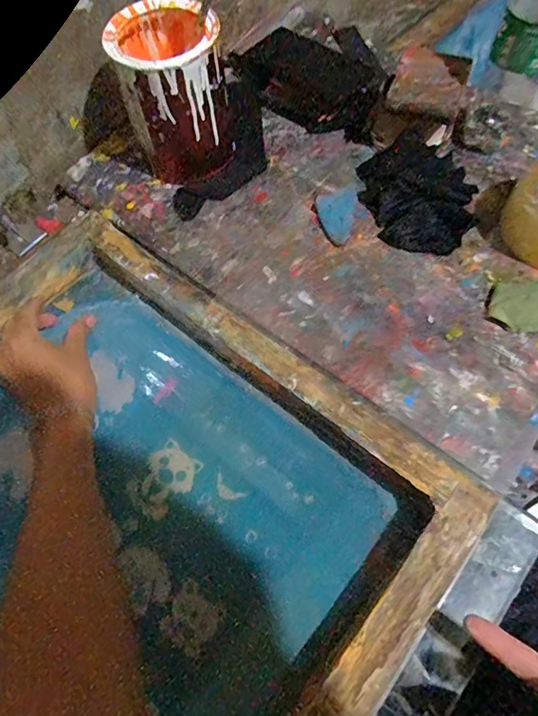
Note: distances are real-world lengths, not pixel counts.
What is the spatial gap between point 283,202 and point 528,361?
29.2cm

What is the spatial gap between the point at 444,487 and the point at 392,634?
0.342 feet

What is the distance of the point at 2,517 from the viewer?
1.225 ft

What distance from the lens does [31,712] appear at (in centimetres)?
29.1

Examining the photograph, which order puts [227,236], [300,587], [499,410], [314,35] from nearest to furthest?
[300,587] < [499,410] < [227,236] < [314,35]

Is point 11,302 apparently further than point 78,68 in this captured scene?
No

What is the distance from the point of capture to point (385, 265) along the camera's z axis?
0.475m

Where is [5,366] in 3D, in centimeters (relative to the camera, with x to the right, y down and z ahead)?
(-21.6, 0.7, 37.8)

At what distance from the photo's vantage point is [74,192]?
53.0 centimetres

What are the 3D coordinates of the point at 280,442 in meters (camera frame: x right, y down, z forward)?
(0.009, 0.073, 0.399)

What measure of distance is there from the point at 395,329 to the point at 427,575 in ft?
0.712

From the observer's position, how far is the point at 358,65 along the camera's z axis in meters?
0.586

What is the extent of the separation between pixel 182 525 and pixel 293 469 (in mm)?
101

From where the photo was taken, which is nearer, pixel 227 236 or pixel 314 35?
pixel 227 236

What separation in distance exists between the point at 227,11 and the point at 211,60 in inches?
9.56

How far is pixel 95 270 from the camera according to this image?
1.574ft

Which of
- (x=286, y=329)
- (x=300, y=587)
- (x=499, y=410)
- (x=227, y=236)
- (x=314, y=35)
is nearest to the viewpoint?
(x=300, y=587)

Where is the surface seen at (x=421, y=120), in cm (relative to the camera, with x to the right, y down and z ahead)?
(15.7, -24.5, 49.1)

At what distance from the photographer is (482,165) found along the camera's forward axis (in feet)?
1.719

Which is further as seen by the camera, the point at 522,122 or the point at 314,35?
the point at 314,35

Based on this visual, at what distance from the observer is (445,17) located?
87.1 centimetres

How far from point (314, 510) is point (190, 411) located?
134 millimetres

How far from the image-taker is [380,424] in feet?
1.198
